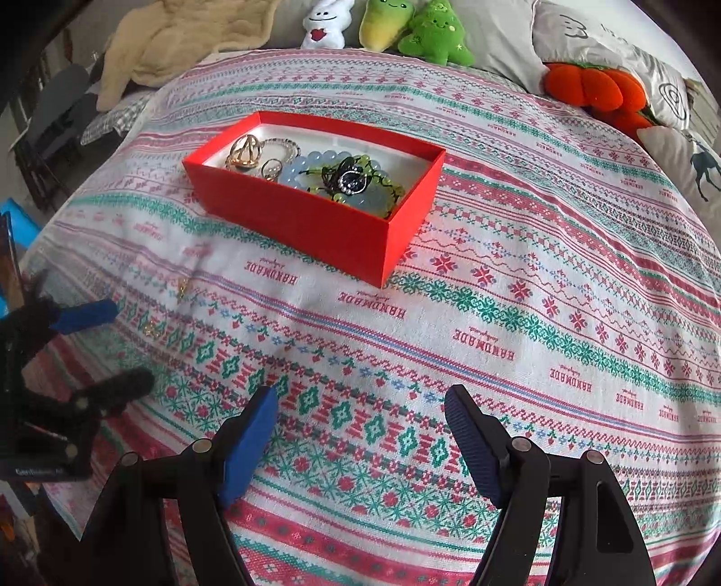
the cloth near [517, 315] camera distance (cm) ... 15.7
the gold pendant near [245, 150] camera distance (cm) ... 18.1
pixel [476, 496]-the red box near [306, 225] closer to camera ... pixel [476, 496]
